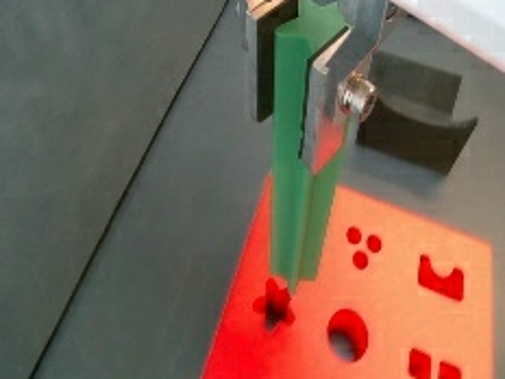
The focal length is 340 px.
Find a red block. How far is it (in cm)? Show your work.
Location: (366, 358)
Edge pixels: (220, 327), (490, 327)
Apparent size = 490 − 220 = 270 px
True size ≈ 23.9 cm
Distance = focal length × true size ÷ apparent size = 340 × 23.9 ÷ 270 = 30.1 cm
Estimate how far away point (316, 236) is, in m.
0.206
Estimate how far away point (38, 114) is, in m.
0.344
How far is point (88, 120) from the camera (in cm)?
38.0
